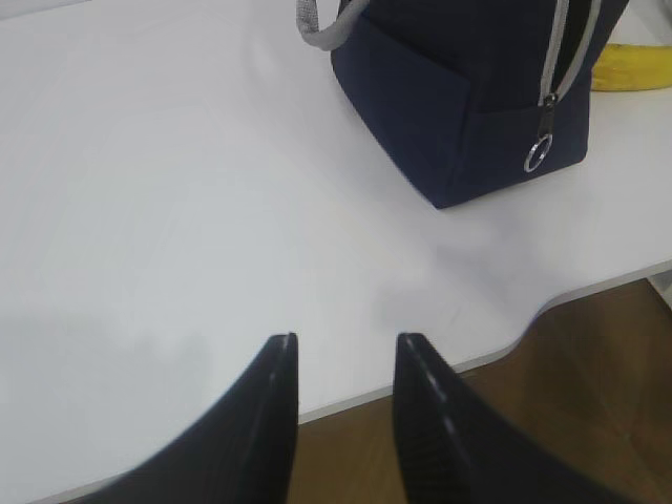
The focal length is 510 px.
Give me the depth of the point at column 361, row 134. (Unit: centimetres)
~48.2 cm
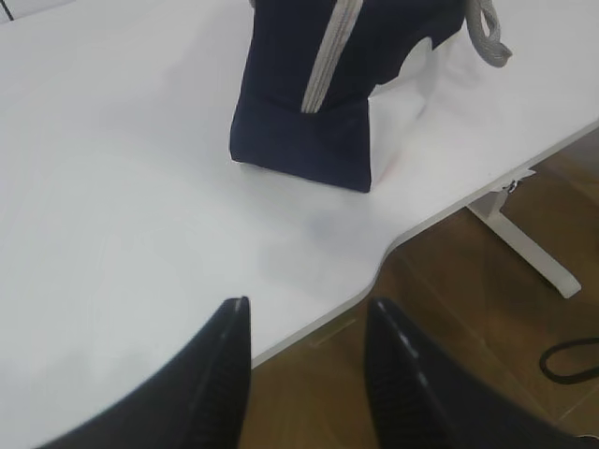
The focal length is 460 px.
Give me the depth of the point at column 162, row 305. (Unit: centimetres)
~36.4 cm
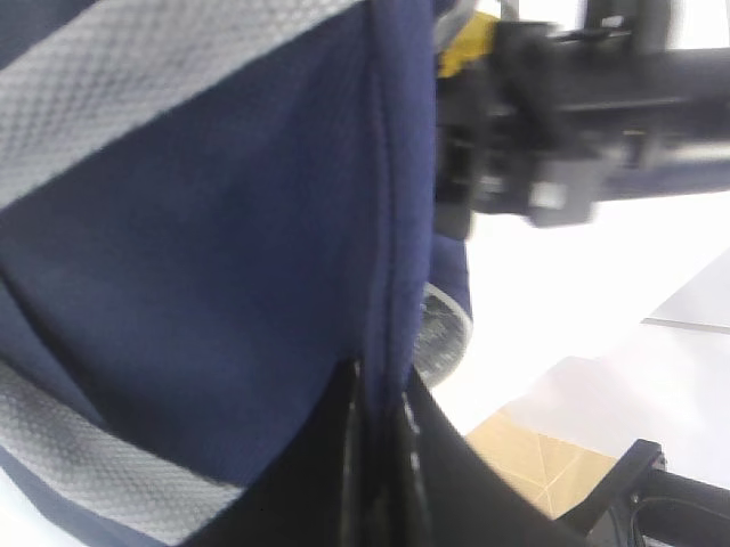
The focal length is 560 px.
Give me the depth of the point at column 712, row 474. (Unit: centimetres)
~103.2 cm
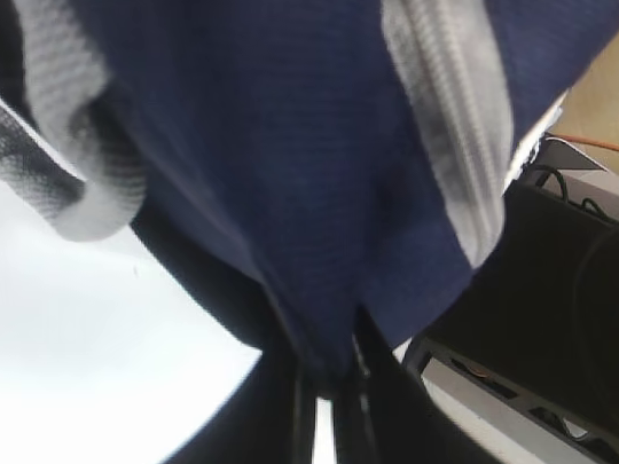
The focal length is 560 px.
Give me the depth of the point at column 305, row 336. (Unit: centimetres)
~10.0 cm
